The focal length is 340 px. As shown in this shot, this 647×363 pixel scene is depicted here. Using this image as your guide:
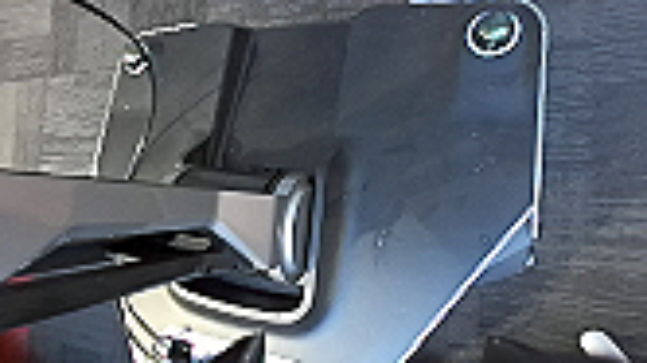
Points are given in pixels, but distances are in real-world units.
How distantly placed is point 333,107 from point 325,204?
153mm

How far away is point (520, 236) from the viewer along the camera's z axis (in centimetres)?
36.2

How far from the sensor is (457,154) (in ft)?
1.283

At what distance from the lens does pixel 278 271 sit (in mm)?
358

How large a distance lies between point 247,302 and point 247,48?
1.285ft

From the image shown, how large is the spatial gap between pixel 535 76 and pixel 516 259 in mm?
203

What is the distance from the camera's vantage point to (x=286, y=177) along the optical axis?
37.8 cm

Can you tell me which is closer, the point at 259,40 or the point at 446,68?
the point at 446,68

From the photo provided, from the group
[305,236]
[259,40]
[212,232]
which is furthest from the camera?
[259,40]

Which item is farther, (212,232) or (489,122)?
(489,122)

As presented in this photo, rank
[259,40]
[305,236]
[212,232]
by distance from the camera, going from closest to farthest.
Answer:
1. [212,232]
2. [305,236]
3. [259,40]

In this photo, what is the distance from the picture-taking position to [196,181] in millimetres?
386

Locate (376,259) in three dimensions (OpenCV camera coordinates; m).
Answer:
(0.061, 0.090, 0.394)

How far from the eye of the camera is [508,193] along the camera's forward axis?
0.368 m

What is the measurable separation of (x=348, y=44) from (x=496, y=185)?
0.260 meters

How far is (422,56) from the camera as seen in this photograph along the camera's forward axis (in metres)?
0.427

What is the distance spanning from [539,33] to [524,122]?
10.6 centimetres

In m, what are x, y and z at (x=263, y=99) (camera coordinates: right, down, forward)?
(-0.094, -0.127, 0.527)

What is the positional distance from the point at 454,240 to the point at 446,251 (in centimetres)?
1.5

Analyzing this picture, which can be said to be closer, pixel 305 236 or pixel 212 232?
pixel 212 232

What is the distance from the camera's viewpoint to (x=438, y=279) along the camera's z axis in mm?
372

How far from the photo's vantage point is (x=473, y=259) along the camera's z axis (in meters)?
0.366

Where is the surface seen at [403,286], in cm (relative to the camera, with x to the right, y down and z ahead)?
(8.9, 11.8, 38.0)
